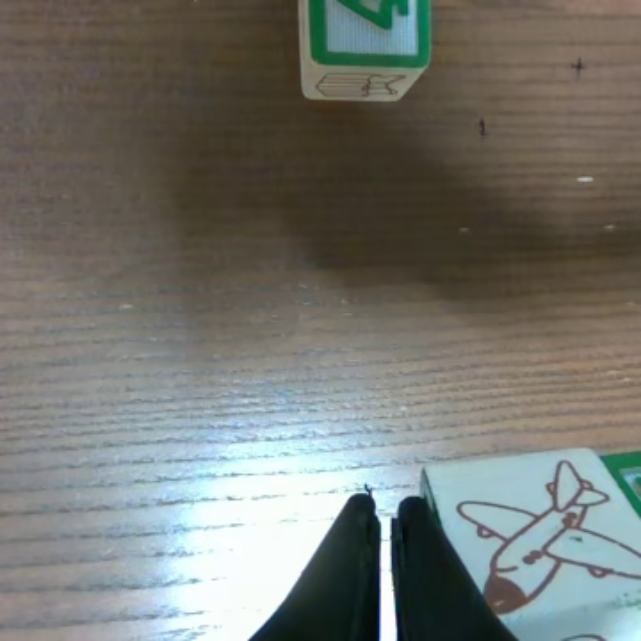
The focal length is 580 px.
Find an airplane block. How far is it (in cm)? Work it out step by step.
Position in the image: (367, 36)
Opposite edges: (301, 50), (430, 50)
Apparent size = 430 - 301 = 129 px
Physical size ≈ 3.1 cm
Distance = focal length × physical size / apparent size = 580 × 3.1 / 129 = 13.9 cm
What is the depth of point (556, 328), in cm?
19.0
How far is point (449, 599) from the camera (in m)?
0.061
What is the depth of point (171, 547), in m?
0.169
